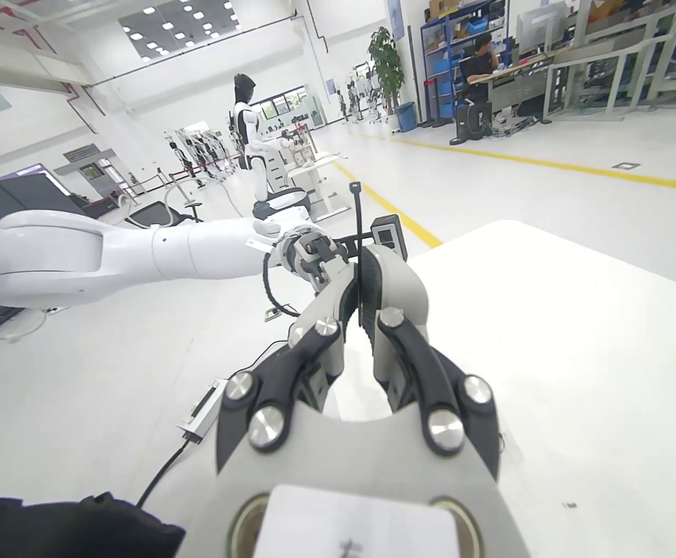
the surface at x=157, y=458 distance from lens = 1091 millimetres.
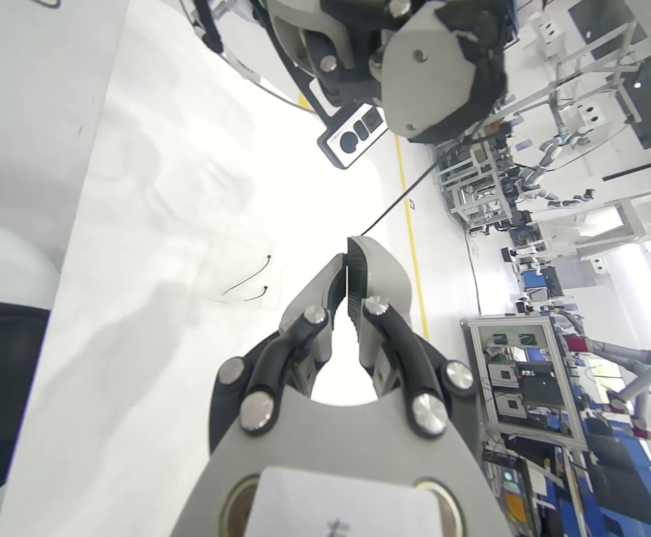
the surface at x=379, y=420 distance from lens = 56 millimetres.
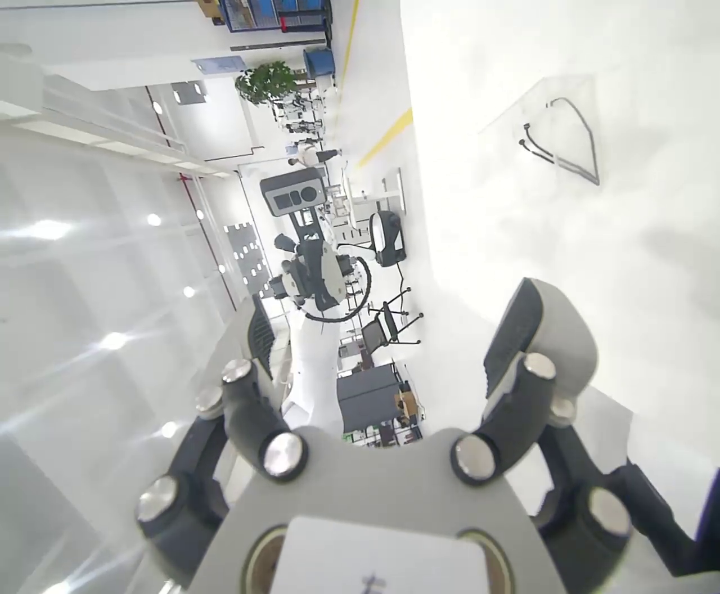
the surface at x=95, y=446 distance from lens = 3560 millimetres.
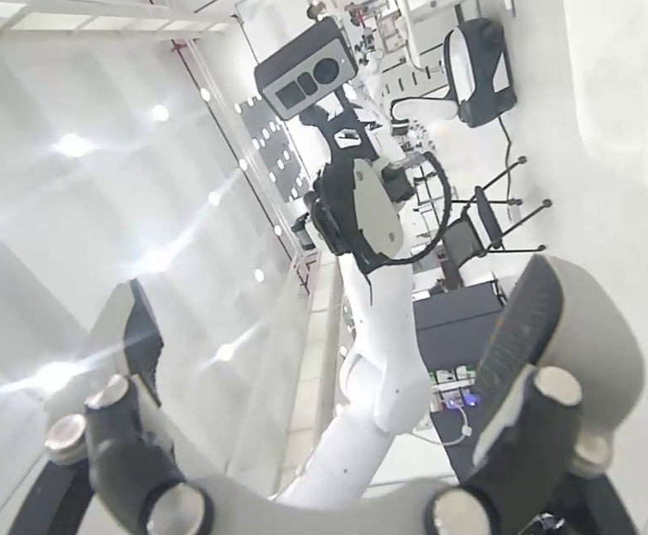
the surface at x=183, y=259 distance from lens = 6145 millimetres.
